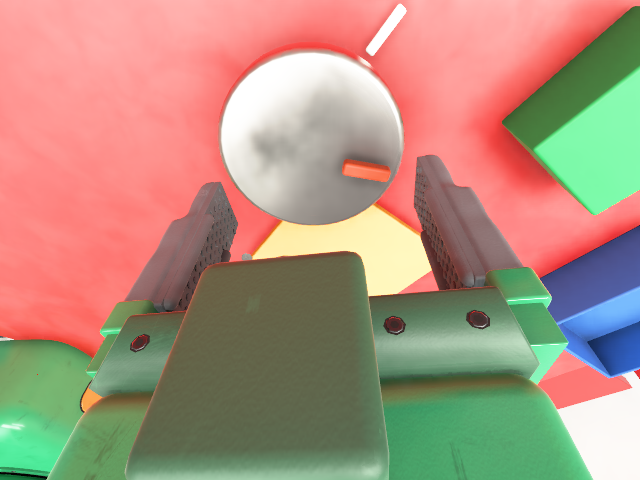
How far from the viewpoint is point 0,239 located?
0.951 feet

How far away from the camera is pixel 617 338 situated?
0.365 metres

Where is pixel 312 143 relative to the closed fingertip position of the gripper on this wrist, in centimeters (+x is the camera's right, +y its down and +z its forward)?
(-0.4, -3.1, 1.9)

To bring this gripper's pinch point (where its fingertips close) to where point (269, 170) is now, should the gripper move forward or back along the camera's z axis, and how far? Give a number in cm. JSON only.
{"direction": "forward", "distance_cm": 3.1}

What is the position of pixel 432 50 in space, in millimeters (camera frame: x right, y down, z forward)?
(67, -113, 182)

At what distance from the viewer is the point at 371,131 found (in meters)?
0.170

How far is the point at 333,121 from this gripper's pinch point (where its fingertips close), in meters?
0.042

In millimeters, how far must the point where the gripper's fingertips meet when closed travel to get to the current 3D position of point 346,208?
52

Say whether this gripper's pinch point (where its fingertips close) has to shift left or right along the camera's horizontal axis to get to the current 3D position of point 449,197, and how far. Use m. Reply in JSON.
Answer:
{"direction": "right", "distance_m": 0.049}

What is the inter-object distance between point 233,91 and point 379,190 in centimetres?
10.1

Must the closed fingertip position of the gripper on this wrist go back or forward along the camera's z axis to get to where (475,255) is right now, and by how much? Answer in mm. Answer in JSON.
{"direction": "back", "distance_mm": 64}

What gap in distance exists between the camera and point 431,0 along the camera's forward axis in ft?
0.547

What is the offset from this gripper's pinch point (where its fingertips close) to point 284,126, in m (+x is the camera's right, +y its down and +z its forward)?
(-0.019, -0.039, 0.012)

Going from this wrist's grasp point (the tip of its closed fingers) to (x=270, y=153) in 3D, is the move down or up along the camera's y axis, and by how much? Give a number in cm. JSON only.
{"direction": "up", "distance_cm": 2.7}

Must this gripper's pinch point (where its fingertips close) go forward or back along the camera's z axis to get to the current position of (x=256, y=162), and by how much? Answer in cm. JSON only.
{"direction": "forward", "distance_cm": 2.7}

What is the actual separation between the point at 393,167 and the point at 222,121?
0.102 meters

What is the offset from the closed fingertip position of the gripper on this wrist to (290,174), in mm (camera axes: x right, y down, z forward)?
(-18, -16, 32)

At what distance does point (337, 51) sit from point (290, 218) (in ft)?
0.340

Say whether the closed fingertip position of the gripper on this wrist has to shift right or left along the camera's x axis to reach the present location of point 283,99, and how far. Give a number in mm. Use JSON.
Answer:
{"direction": "left", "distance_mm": 19}

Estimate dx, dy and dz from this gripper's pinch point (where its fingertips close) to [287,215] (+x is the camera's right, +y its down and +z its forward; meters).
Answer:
(-0.022, 0.007, 0.053)
